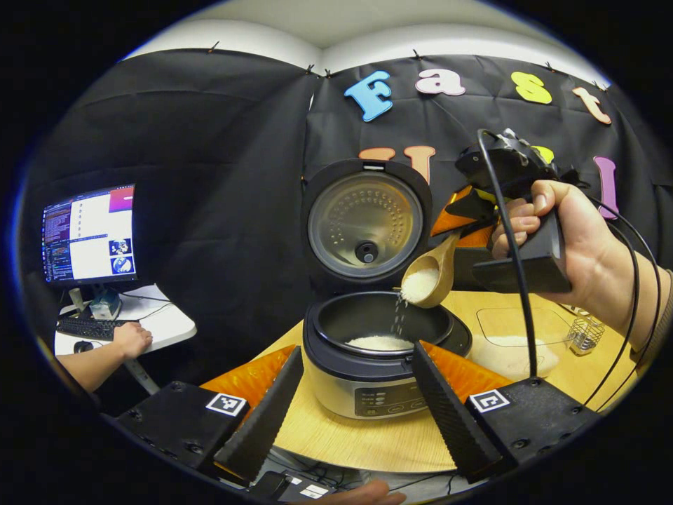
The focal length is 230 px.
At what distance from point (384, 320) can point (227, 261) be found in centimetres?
68.9

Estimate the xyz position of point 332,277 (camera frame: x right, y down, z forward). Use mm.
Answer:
(-6, 44, 343)

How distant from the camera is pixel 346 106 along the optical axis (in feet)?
2.669

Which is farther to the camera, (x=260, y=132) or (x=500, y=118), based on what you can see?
(x=260, y=132)

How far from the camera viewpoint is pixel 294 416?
215 millimetres

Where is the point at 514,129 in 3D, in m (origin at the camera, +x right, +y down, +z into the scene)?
(0.590, -0.489, 0.458)

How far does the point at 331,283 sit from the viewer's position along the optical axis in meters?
0.350

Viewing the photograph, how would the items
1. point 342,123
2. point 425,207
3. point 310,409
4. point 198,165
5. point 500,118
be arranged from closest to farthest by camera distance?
point 310,409 → point 425,207 → point 500,118 → point 198,165 → point 342,123

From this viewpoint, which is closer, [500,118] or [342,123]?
[500,118]

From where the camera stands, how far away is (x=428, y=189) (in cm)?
29.8

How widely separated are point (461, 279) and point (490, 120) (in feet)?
2.203

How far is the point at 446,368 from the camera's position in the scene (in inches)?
3.71

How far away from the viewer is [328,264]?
341 millimetres

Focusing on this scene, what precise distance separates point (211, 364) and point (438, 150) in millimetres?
1358

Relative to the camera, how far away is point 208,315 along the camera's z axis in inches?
30.34

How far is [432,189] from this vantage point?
0.686m

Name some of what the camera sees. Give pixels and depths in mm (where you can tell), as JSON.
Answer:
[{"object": "wooden spoon", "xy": [427, 278]}, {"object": "monitor", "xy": [90, 233]}, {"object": "pot", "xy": [378, 341], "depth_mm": 307}, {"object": "rice cooker", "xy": [375, 379], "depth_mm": 158}, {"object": "wire chopstick holder", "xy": [585, 335]}]

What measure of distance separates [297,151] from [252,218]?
38.6 centimetres
